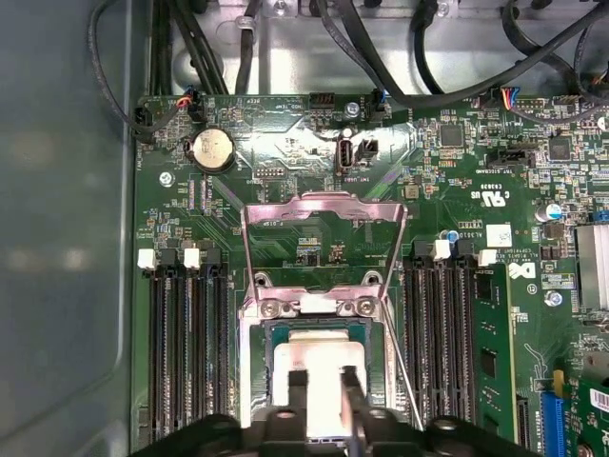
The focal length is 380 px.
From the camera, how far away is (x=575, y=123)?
200mm

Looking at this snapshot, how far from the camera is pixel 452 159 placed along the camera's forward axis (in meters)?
0.196

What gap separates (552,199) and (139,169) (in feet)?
0.700

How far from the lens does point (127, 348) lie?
180 mm

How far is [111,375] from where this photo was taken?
16.7cm

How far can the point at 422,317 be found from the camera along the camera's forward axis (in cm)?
18.5

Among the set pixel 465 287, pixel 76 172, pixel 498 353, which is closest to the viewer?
pixel 76 172

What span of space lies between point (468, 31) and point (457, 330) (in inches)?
6.62

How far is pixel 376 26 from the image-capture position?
0.215 m

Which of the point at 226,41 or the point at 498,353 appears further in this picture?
the point at 226,41

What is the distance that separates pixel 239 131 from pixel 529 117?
14.4 centimetres

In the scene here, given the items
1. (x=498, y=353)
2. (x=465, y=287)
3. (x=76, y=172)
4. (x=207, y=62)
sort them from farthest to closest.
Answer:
(x=207, y=62) → (x=465, y=287) → (x=498, y=353) → (x=76, y=172)

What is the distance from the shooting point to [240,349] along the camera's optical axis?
7.15 inches

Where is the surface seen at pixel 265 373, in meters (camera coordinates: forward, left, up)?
(0.181, 0.018, -0.068)

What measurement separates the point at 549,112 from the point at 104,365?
25.2 cm

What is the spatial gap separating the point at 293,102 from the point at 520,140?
0.120 metres

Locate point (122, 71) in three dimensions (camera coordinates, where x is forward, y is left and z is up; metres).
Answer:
(0.181, 0.087, 0.078)

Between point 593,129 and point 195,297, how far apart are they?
0.225 m

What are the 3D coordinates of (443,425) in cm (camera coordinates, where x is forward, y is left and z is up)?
(10.6, -4.0, -5.4)

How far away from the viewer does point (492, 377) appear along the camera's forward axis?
0.548 ft

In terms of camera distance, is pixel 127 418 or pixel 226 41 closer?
pixel 127 418

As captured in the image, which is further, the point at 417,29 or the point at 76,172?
the point at 417,29

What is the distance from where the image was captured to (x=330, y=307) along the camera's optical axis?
0.597 ft
